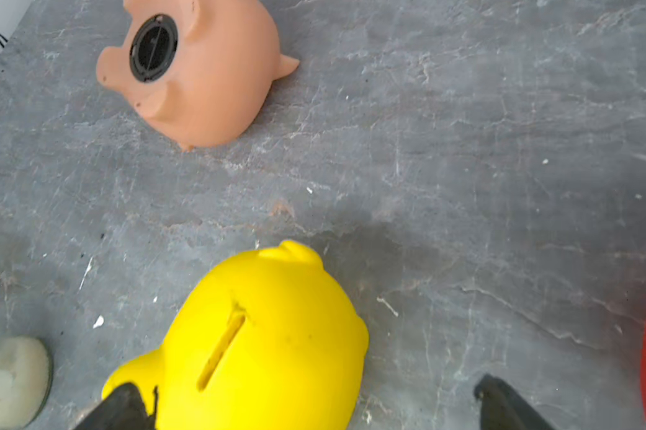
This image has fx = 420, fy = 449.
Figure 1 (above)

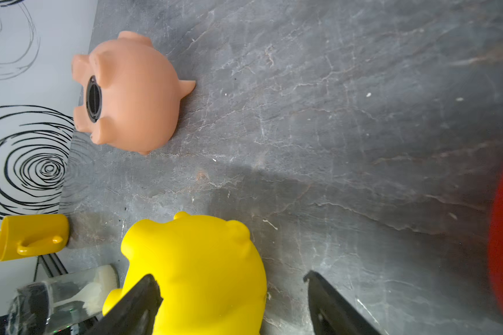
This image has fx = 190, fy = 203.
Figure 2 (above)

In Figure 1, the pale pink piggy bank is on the left.
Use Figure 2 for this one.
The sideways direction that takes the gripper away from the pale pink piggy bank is right.
